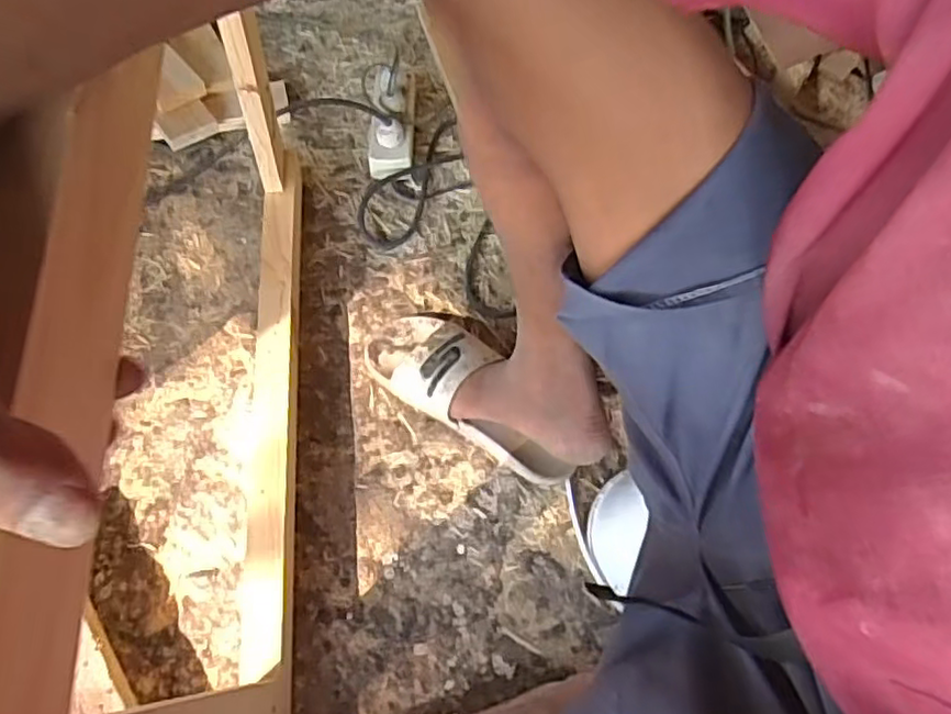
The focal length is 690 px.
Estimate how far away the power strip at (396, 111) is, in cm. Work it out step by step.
Edge pixels: (389, 65), (385, 179)
Physical span ≈ 14.9 cm
Apparent span = √((389 - 385)² + (179 - 65)²) = 114 px
Distance from the camera = focal length × physical span / apparent span = 690 × 14.9 / 114 = 90.2 cm
